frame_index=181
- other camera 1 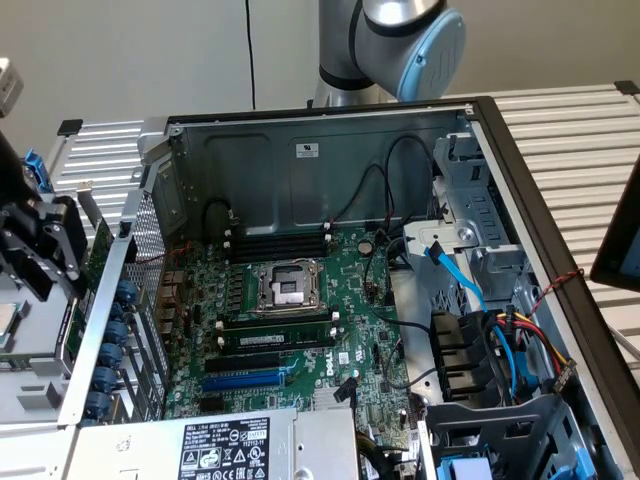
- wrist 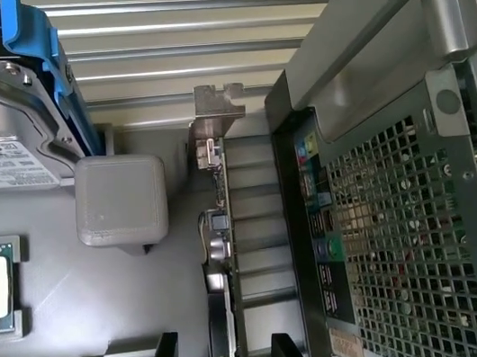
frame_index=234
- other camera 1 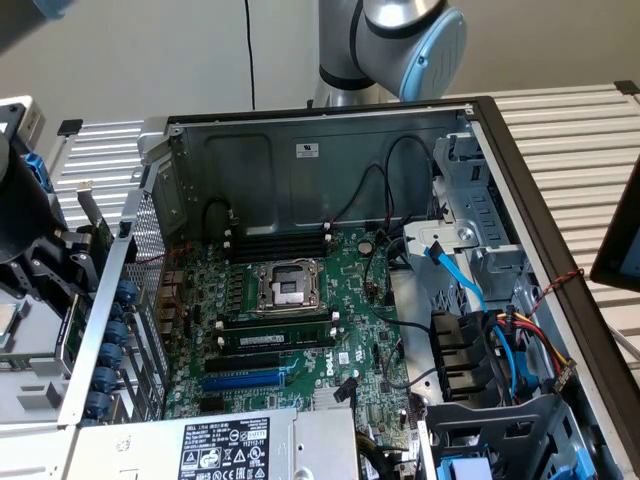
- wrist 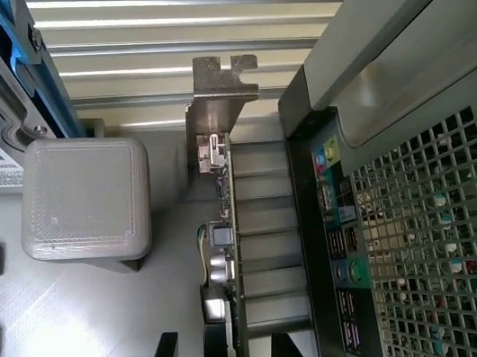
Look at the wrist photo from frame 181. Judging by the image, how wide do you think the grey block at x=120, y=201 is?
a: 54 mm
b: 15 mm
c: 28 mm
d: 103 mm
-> c
